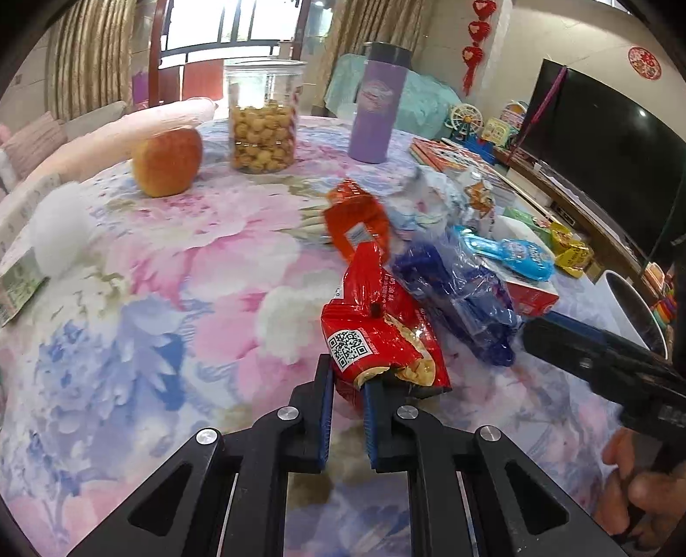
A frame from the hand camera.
**Can you see the red snack wrapper?**
Yes

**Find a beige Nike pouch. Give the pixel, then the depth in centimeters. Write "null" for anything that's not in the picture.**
null

**Where in the image do you see an apple, and how far from the camera (in centimeters)? Write "null" for anything that's not in the picture.**
(167, 161), 22.9 centimetres

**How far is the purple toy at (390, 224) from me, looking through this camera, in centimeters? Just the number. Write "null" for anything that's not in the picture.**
null

**Find an orange wrapper. Give the pixel, then the depth in centimeters. Write "null" for anything that's not in the picture.**
(357, 222), 18.1 centimetres

**Tell me how far into the scene the spot at (193, 428) sits, measured from the camera. (in centimeters) Just the number.**
10.9

